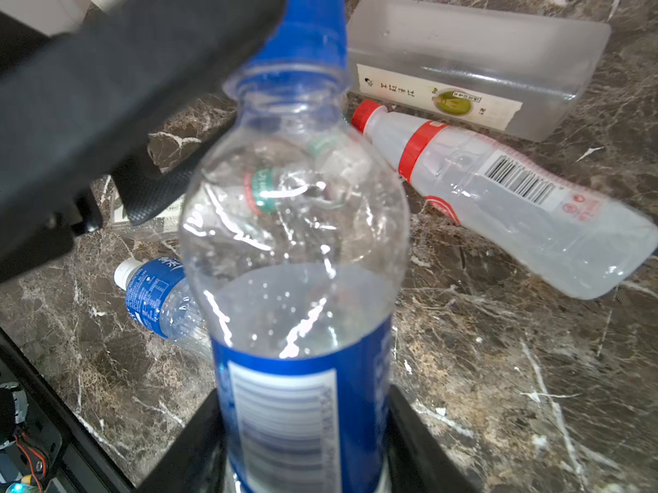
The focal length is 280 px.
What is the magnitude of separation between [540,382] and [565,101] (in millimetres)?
175

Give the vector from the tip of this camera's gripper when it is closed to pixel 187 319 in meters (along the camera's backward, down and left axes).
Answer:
(-0.122, 0.006, 0.106)

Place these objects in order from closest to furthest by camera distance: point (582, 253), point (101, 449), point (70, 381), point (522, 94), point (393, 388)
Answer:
point (393, 388) → point (582, 253) → point (522, 94) → point (101, 449) → point (70, 381)

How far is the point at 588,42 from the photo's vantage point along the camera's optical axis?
0.183 metres

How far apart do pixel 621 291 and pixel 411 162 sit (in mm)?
162

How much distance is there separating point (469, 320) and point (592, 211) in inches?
3.93

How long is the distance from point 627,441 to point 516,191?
0.166 metres

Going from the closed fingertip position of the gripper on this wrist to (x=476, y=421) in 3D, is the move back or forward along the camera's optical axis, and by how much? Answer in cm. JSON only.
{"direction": "forward", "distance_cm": 11.8}

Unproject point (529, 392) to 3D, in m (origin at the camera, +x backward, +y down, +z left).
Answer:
(-0.208, 0.096, -0.140)

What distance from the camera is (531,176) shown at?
17.9cm

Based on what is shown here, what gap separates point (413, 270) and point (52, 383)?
45.3 cm

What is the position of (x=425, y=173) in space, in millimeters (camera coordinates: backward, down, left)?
(-204, -49, -68)

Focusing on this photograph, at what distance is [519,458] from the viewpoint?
20.3 centimetres

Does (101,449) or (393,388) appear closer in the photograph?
(393,388)

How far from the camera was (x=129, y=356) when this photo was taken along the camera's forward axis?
298mm

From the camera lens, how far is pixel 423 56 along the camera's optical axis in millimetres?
208

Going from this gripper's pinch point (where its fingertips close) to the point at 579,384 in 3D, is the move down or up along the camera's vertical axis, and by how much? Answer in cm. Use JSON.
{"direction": "down", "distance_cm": 3.8}

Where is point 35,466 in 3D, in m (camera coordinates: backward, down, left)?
(-0.292, 0.238, 0.339)

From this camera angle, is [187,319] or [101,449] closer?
[187,319]

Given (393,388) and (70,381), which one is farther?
(70,381)

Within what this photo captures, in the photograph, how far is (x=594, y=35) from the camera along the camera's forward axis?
7.22 inches

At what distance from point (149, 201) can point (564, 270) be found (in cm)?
22.3

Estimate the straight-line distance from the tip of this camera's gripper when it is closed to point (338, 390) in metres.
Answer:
0.040

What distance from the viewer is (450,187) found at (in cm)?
19.1

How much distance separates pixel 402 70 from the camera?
8.47 inches

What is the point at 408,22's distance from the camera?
0.214 metres

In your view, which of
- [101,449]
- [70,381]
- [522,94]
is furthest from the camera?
[70,381]
